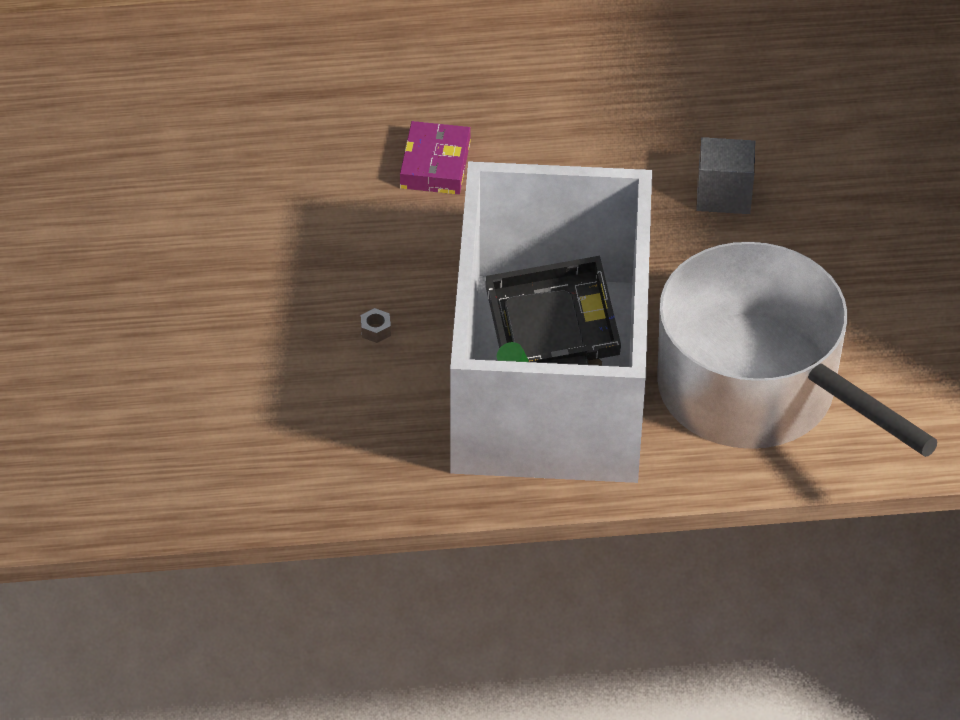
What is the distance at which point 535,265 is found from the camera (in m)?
3.509

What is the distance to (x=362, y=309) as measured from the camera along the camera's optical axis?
3496mm

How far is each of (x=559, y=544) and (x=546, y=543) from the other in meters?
0.017

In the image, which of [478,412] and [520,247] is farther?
[520,247]

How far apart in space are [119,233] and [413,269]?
1.116ft

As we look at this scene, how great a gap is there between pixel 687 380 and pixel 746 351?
15.0cm

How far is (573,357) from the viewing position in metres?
3.356

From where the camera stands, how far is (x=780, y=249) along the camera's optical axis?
340.5 centimetres

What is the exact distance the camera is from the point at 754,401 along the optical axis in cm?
330.4

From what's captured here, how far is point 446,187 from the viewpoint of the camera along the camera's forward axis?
3.608 m

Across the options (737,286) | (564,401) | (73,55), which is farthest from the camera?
(73,55)

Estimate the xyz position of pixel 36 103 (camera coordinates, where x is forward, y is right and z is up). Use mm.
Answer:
(3709, -525, 304)

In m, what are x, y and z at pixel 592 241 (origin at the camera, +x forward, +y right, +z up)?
(3.474, 0.125, 0.131)

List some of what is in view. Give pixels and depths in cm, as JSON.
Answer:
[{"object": "pot", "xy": [759, 349], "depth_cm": 345.5}, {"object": "nut", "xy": [375, 331], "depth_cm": 345.1}]

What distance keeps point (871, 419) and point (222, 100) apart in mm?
932

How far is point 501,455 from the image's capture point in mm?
3313

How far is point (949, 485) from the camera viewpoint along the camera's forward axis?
3335 mm

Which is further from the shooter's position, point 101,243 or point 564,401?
point 101,243
